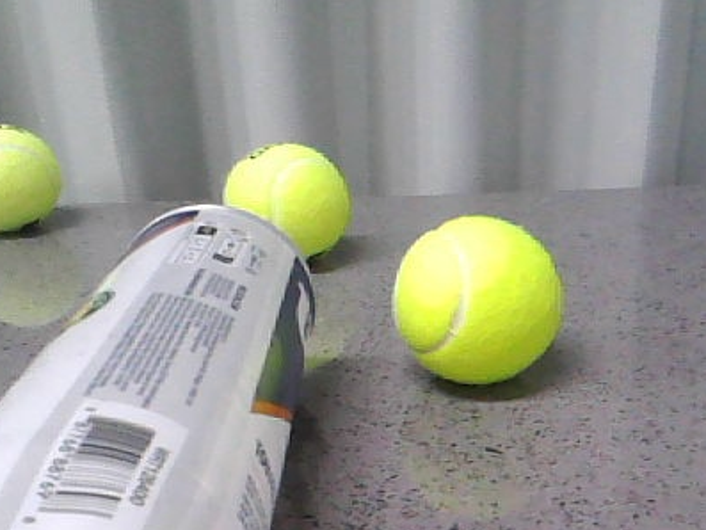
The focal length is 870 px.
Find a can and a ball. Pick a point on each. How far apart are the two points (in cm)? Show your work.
Can: pixel (130, 505), depth ≈ 17.4 cm
Ball: pixel (479, 297), depth ≈ 31.8 cm
Gap in the image plane ≈ 9.5 cm
Depth gap = 31.8 − 17.4 = 14.4 cm
Straight-line distance = √(gap in the image plane² + depth gap²) = √(9.5² + 14.4²) = 17.3 cm
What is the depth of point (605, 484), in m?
0.291
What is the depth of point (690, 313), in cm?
42.4
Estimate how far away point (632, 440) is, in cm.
31.6
